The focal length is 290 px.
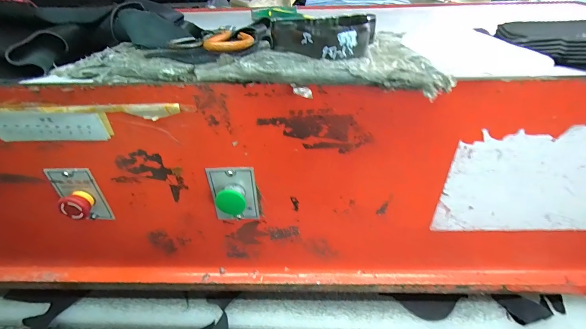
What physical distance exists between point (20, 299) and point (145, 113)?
18.57 inches

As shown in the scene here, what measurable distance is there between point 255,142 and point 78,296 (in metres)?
0.458

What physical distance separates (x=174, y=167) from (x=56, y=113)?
5.30 inches

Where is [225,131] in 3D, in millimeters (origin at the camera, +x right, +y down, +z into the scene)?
(-78, -39, 335)

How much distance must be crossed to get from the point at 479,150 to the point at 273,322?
15.70 inches

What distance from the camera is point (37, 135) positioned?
347mm

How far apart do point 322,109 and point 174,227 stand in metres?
0.286

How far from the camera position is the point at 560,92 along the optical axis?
0.299 m

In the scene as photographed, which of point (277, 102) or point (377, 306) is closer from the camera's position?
point (277, 102)

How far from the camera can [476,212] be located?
0.400 metres

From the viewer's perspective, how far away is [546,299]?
489 mm

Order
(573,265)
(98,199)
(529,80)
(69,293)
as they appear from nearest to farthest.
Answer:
(529,80)
(98,199)
(573,265)
(69,293)

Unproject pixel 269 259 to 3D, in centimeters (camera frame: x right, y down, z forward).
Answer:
(-3.8, 15.6, 47.6)

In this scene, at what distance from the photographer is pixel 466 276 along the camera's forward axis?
468mm

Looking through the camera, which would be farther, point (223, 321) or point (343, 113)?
point (223, 321)

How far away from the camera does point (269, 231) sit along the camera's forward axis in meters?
0.436

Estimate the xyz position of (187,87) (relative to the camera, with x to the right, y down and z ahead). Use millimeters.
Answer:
(-112, -82, 307)

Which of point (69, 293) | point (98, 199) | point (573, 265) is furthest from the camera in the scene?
point (69, 293)

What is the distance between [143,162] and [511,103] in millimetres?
426

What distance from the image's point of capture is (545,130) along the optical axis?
12.83 inches

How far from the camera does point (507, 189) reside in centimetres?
37.7

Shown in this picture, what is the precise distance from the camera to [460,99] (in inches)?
12.16

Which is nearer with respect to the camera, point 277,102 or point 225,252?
point 277,102
